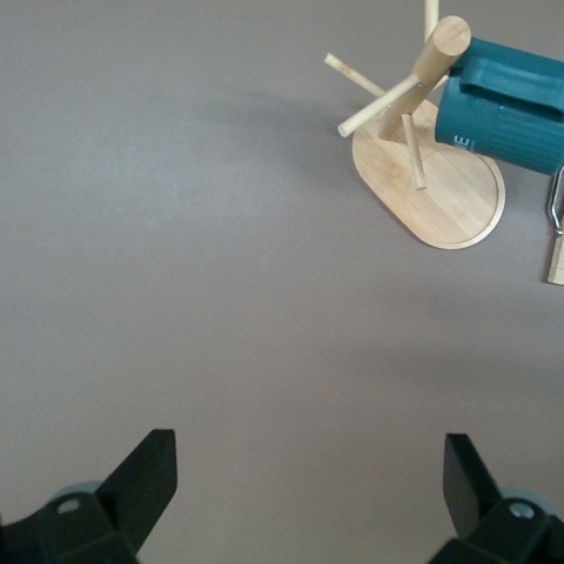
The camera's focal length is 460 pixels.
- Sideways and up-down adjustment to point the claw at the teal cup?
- 13.1 centimeters to the right; 17.3 centimeters up
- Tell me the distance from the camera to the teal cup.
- approximately 31.2 centimeters
